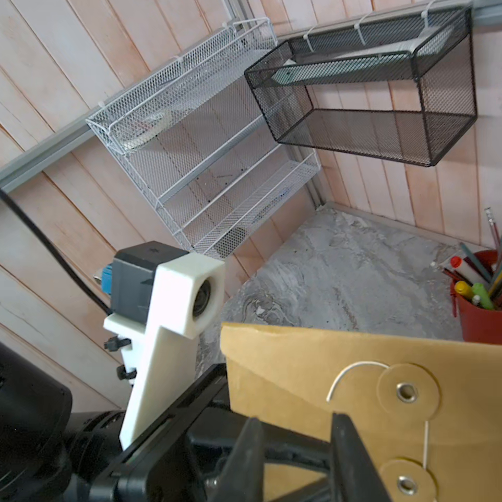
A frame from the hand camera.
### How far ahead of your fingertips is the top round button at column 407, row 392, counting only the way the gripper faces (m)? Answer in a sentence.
In the pointing direction, the distance still to close between the jaws and the top round button at column 407, row 392 is 0.035 m.

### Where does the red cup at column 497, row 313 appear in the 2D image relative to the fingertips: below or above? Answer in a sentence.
The red cup at column 497, row 313 appears above the fingertips in the 2D image.

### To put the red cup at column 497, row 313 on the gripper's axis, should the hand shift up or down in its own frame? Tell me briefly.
It's down in the gripper's frame.

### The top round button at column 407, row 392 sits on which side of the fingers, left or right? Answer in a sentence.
The top round button at column 407, row 392 lies to the gripper's right.

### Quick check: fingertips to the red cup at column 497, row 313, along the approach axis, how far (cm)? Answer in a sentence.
Along the gripper's pointing direction, the red cup at column 497, row 313 lies ahead of the fingertips by 27.4 cm.

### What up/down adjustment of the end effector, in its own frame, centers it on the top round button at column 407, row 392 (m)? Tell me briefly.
Shift 0.024 m down.

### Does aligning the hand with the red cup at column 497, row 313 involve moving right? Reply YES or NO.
YES

